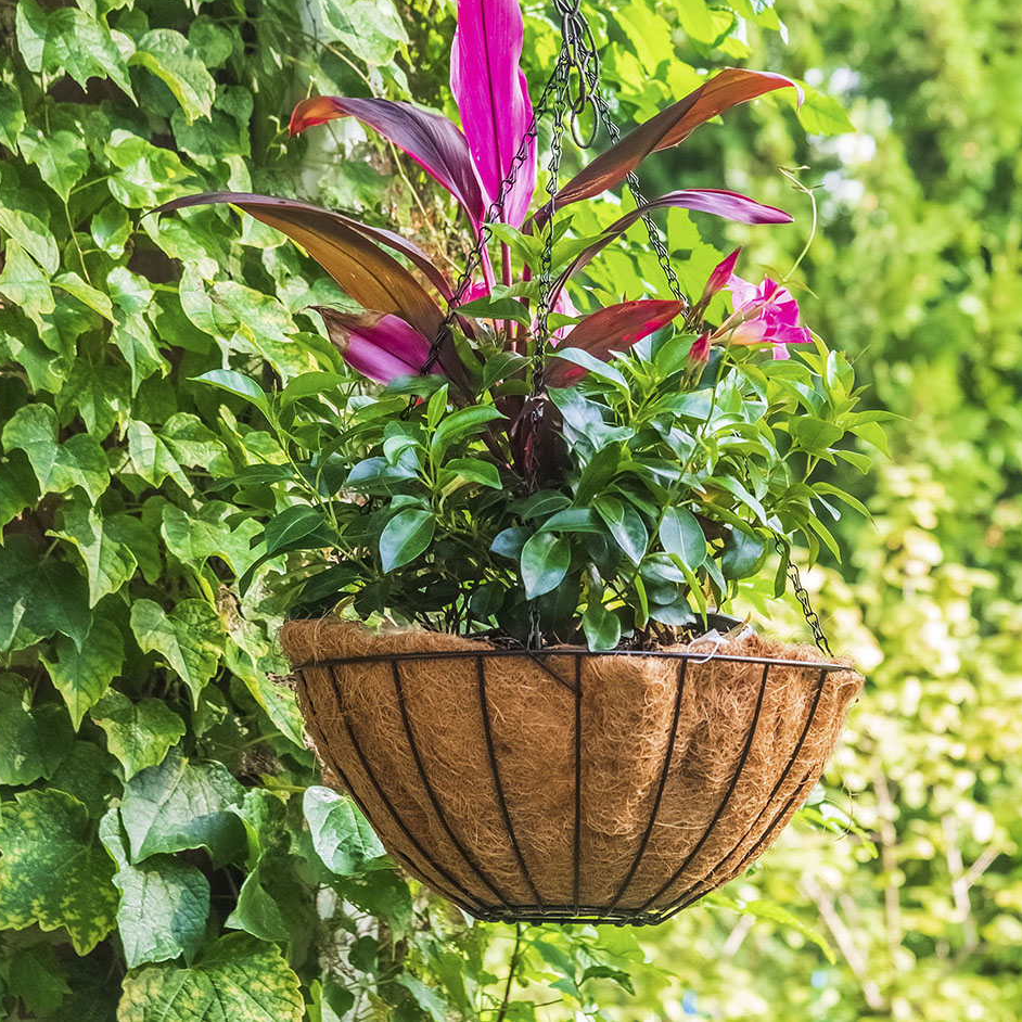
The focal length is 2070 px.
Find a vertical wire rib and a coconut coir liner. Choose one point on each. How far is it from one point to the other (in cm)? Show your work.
Vertical wire rib: pixel (499, 780), depth: about 124.2 cm
Coconut coir liner: pixel (556, 777), depth: about 123.3 cm
Gap across the image: about 3.4 cm
Depth gap = 124.2 - 123.3 = 0.9 cm
Distance = sqrt(gap across the image^2 + depth gap^2) = sqrt(3.4^2 + 0.9^2) = 3.5 cm
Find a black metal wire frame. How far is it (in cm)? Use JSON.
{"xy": [539, 905], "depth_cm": 130.6}
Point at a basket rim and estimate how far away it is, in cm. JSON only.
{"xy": [576, 650], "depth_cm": 121.7}
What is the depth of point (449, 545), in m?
1.311
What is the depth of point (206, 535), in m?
1.644
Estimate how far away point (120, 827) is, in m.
1.581
